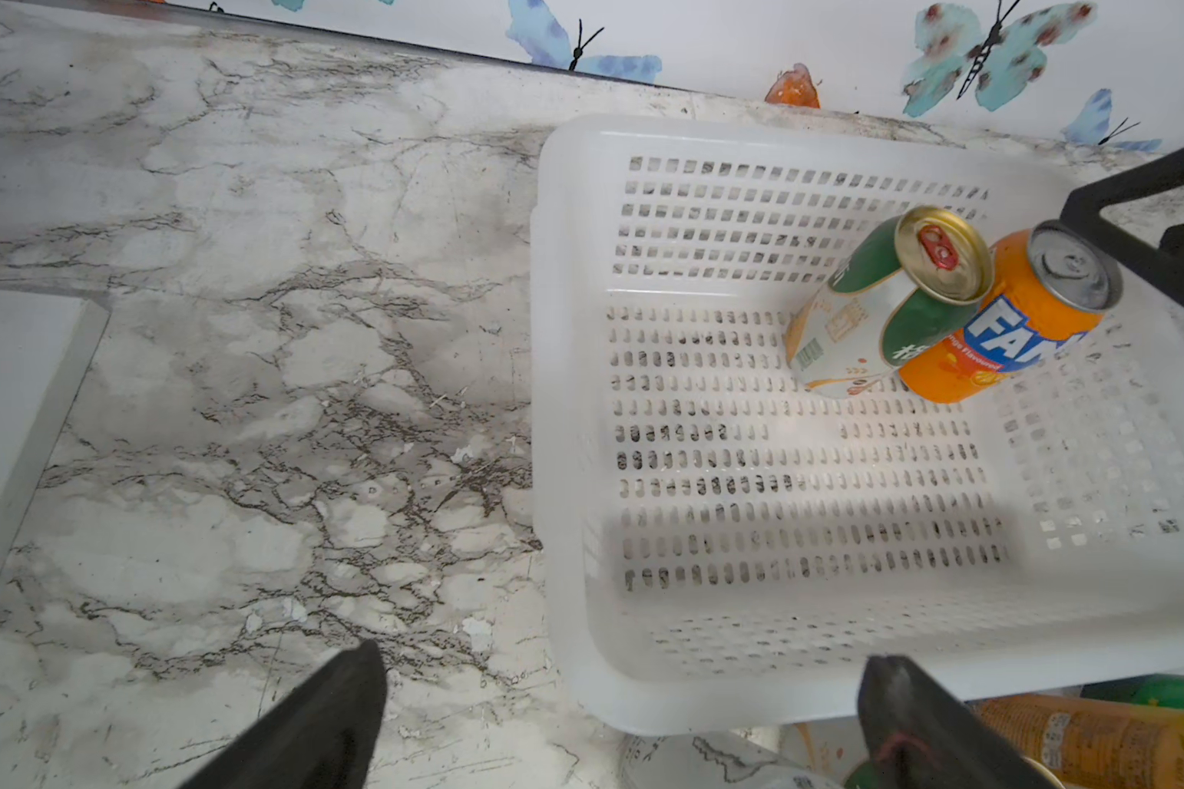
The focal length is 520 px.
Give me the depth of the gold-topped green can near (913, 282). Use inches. approximately 9.7 in
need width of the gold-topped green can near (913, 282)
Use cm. approximately 5.9 cm
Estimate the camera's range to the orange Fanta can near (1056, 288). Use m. approximately 0.255 m
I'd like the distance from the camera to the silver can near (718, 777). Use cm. approximately 16.2 cm
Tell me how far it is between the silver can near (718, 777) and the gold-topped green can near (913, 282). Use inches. approximately 8.4 in
